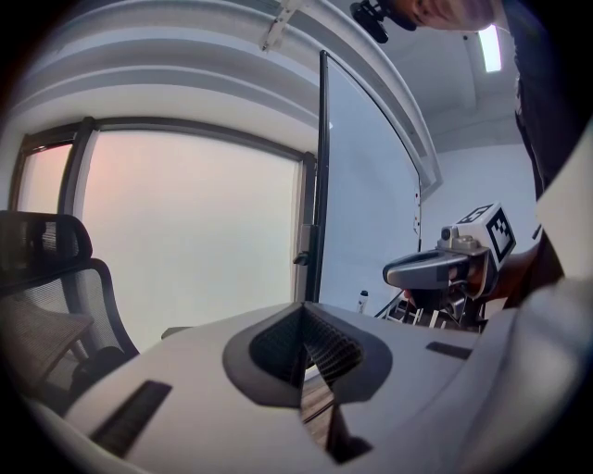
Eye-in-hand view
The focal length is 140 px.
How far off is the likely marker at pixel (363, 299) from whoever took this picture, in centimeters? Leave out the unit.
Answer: 24.4
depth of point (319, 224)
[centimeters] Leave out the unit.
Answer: 24.4
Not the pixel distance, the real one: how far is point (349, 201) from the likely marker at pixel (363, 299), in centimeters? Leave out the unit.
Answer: 20.9
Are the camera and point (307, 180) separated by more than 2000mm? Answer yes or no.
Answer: No.
